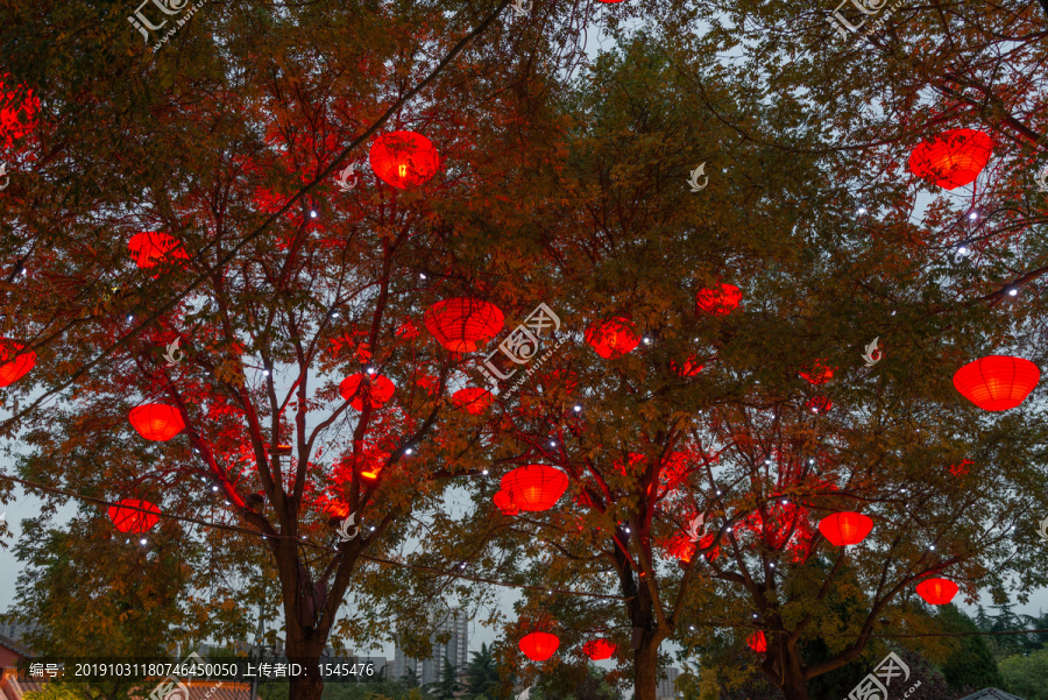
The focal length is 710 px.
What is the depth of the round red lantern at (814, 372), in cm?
530.1
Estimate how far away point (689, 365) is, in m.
7.227
